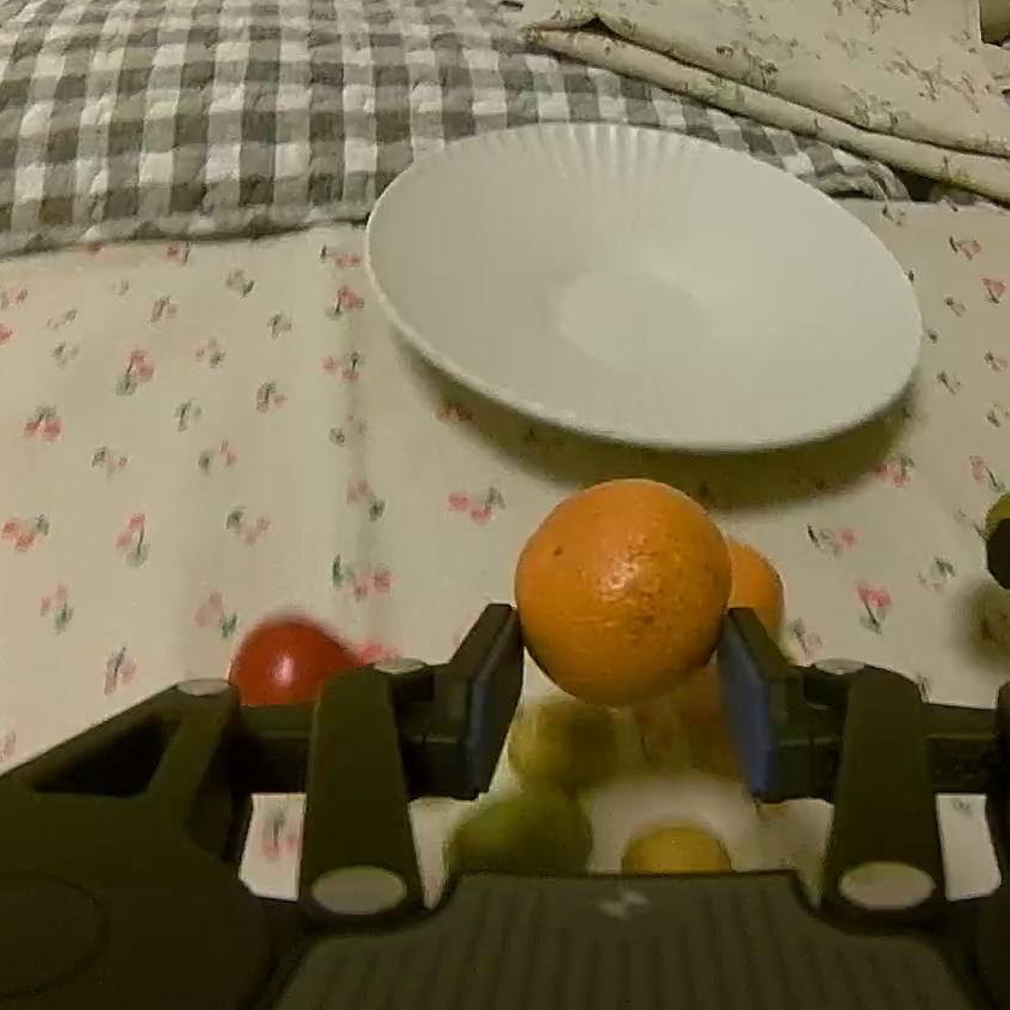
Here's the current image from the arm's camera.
left or right: which way should the red tomato at (282, 662) move to be centred horizontally in the shot?
Answer: right
Please say whether the large orange at (622, 576) is too wide for gripper fingers that open to 5.3 centimetres. Write 1 for yes and 0 for no.
Answer: 0
Is the red tomato at (282, 662) found to the left or right of the green fruit at (536, 831) in this wrist-cam image?
Answer: left
The large orange at (622, 576) is fixed in place; which horizontal direction should the red tomato at (282, 662) be shifted to reach it?
Answer: right
In the image, to move the green fruit at (536, 831) to the white plate at (649, 288), is the direction down or up?
Answer: up
Toward the red tomato at (282, 662), does the white plate at (649, 288) need to move up or down in the image?
Answer: down
Imagine sliding the white plate at (649, 288) to where the large orange at (622, 576) is: how far left/right, up/down and forward/back does it go, by the camera's axes? Report lengths in centimeters. Count right and down and forward as positive.
Answer: (-1.2, +8.0, -23.4)
To get the red tomato at (282, 662) over to the white plate at (649, 288), would it have to move closer to the camera or farther from the camera?
Answer: farther
